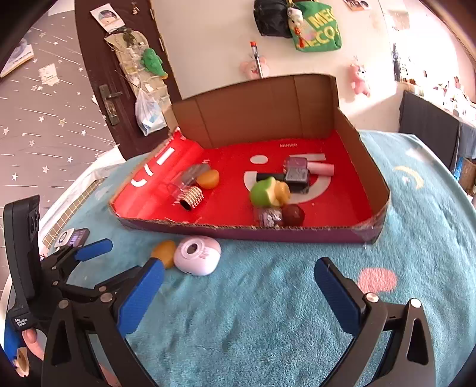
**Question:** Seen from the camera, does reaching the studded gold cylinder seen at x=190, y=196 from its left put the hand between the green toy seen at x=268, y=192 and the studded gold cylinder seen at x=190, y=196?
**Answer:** no

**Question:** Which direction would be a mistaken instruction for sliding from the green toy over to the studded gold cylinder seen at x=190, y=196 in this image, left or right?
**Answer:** right

